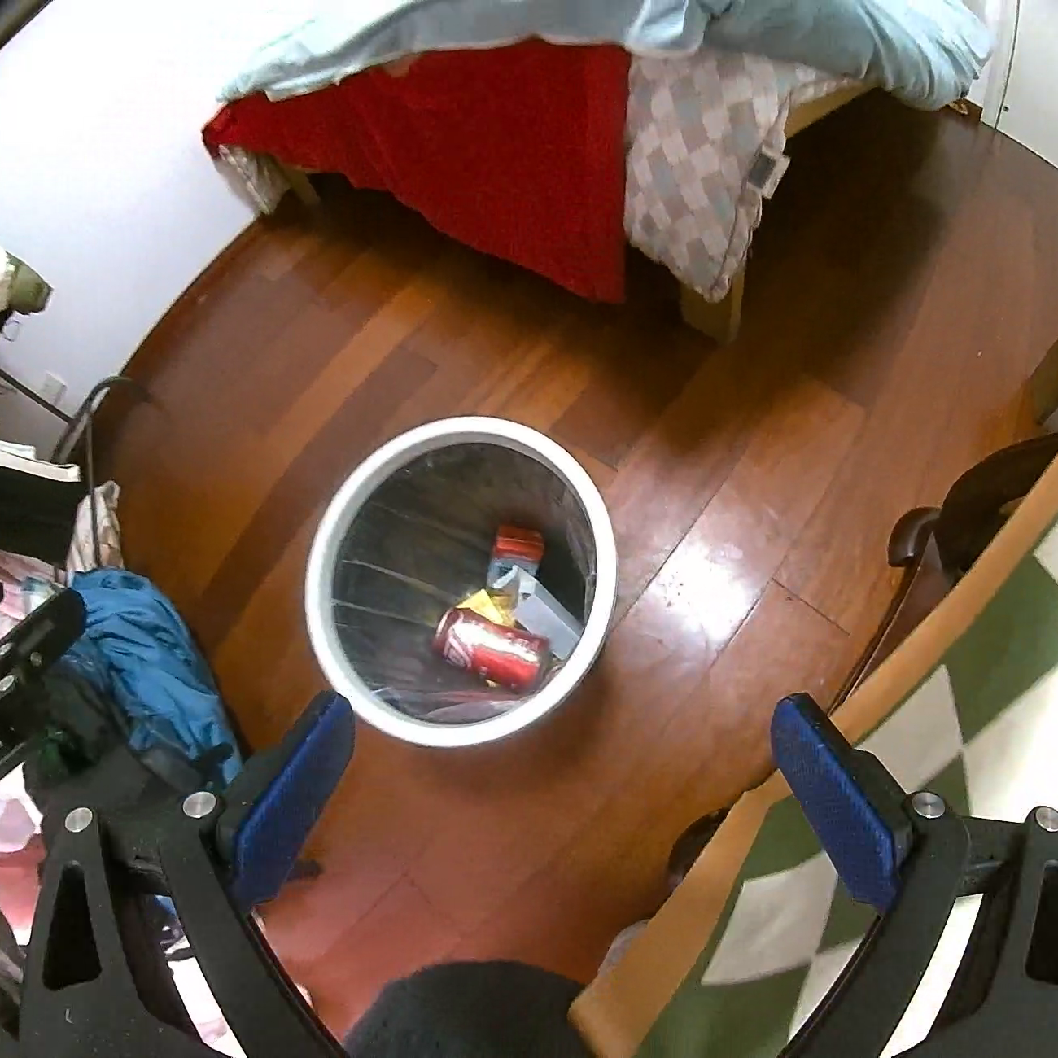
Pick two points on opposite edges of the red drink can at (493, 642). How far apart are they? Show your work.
Physical span: about 5.6 cm
Endpoints: (481, 676), (501, 623)
Span in the image = sqrt((501 - 481)^2 + (676 - 623)^2) = 57 px
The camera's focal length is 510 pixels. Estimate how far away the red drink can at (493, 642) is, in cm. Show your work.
Distance = focal length * physical span / span in the image = 510 * 5.6 / 57 = 50.1 cm
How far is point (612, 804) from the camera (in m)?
0.53
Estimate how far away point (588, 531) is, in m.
0.37
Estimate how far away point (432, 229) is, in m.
0.93
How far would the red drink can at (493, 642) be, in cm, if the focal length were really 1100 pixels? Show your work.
Distance = focal length * physical span / span in the image = 1100 * 5.6 / 57 = 108.1 cm
